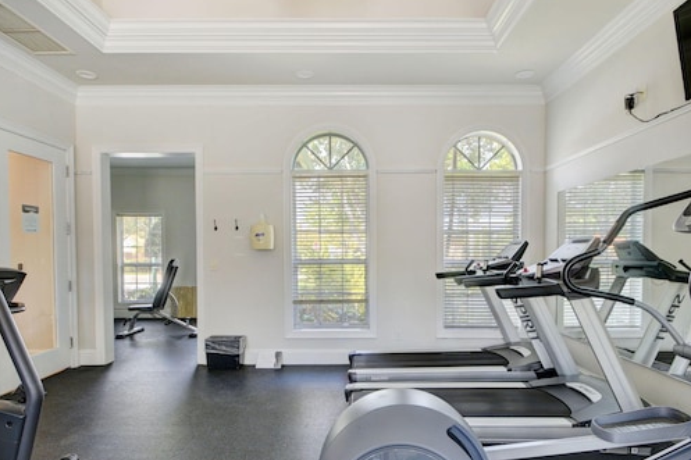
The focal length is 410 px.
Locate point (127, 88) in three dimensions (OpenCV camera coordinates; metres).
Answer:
(-2.30, -1.50, 4.45)

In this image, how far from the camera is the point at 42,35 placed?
11.0ft

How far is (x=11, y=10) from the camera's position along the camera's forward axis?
3.01 m

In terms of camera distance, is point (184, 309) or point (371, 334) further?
point (184, 309)

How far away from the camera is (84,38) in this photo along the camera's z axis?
3385 mm

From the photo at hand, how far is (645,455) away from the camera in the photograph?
245 cm

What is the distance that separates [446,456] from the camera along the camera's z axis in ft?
4.07

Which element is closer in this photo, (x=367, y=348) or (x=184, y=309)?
(x=367, y=348)

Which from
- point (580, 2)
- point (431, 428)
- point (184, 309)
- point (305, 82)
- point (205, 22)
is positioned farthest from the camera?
point (184, 309)

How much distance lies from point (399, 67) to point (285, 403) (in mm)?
3154

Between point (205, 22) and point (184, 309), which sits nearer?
point (205, 22)

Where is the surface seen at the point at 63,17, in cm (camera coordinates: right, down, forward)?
(-208, -157, 312)

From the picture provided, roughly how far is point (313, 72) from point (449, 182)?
1.81 meters

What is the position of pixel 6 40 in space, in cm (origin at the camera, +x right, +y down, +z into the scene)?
(-277, -155, 349)

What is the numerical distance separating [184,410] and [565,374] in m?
2.93

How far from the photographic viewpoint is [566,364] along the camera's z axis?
288cm

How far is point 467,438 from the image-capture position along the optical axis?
1.29m

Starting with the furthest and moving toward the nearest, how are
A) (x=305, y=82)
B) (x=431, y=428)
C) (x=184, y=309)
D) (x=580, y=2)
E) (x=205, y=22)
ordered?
(x=184, y=309) → (x=305, y=82) → (x=205, y=22) → (x=580, y=2) → (x=431, y=428)

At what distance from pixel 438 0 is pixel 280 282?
3116 mm

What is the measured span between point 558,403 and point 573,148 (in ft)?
7.79

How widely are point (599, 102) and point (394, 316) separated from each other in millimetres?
2762

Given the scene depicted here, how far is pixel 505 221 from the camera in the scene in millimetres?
4434

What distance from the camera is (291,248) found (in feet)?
14.7
